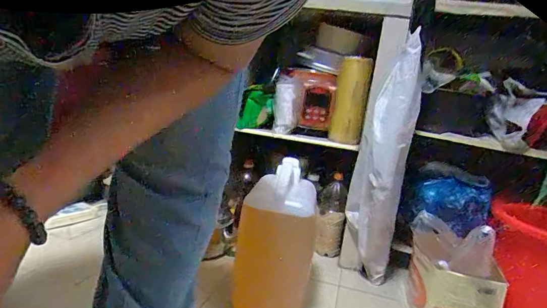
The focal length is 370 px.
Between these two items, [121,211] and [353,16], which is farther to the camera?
[353,16]

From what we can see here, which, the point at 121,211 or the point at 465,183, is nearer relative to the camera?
the point at 121,211

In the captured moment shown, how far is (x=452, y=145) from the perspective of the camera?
1.104m

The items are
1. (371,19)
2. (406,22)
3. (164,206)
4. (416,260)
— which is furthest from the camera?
(371,19)

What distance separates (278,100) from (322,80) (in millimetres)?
153

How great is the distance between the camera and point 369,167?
3.245 ft

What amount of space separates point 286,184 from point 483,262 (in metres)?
0.464

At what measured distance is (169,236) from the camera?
0.443 m

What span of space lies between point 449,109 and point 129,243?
1.049m

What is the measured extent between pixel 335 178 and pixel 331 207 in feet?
0.315

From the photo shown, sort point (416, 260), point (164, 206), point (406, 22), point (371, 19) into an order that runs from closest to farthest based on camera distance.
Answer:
point (164, 206) < point (416, 260) < point (406, 22) < point (371, 19)

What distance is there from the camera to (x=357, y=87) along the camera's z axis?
3.718ft

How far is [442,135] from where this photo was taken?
111.2 centimetres

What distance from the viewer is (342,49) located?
3.804 ft

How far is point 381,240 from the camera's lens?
1063 mm

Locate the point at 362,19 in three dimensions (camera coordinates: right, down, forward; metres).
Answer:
(0.272, -0.412, 1.141)

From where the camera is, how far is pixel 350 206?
3.661 feet

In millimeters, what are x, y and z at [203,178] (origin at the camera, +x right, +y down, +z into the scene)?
(-80, 28, 423)

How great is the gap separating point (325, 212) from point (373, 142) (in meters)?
0.334

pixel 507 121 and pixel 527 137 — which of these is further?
pixel 527 137

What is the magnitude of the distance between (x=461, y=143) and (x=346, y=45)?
44.5cm

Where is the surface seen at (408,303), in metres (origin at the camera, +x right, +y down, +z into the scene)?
(0.341, 0.375, 0.933)

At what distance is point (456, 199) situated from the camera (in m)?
1.012
